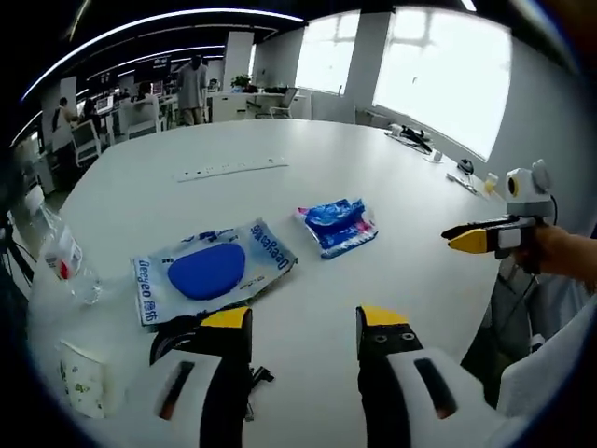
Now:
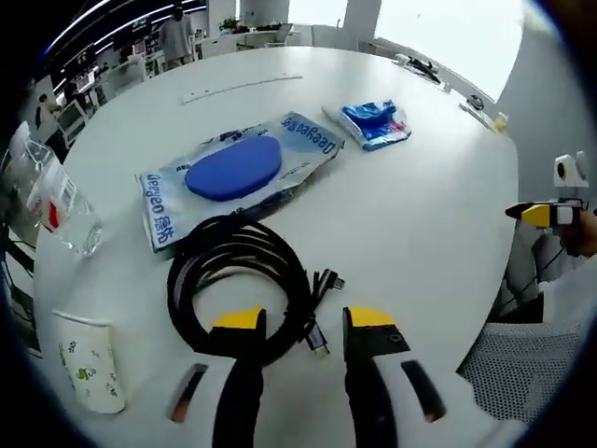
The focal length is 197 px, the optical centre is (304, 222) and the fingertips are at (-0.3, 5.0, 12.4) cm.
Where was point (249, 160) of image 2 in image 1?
[217, 266]
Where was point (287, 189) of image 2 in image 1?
[242, 300]
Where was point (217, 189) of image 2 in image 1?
[191, 290]
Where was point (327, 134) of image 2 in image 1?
[283, 250]
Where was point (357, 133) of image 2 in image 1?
[317, 242]
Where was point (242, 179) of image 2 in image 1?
[209, 285]
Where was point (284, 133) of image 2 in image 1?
[251, 241]
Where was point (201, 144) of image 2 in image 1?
[183, 240]
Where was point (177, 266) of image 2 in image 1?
[158, 340]
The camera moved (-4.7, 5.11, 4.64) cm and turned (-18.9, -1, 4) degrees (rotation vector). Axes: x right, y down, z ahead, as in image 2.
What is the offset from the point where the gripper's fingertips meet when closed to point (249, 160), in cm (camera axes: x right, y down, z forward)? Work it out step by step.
Match in image 1: (217, 266)
Lens distortion: too large to triangulate
Depth ≈ 19.0 cm
Right of the camera ≈ -5.6 cm
Down from the camera ≈ -6.4 cm
Offset = (right, down, depth) - fingertips = (-5.6, -6.4, 19.0) - (-0.3, 5.0, 12.4) = (-5.3, -11.4, 6.6) cm
Between the fingers? no
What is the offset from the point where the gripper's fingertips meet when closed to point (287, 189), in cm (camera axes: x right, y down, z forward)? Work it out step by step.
Match in image 1: (242, 300)
Lens distortion: too large to triangulate
Depth ≈ 17.5 cm
Right of the camera = (x - centre x) · depth / focal length = (287 - 304) · 17.5 / 197 = -1.5 cm
Down from the camera = (y - centre y) · depth / focal length = (189 - 222) · 17.5 / 197 = -2.9 cm
Offset = (right, down, depth) - fingertips = (-1.5, -2.9, 17.5) - (-0.3, 5.0, 12.4) = (-1.2, -7.9, 5.1) cm
Between the fingers? no
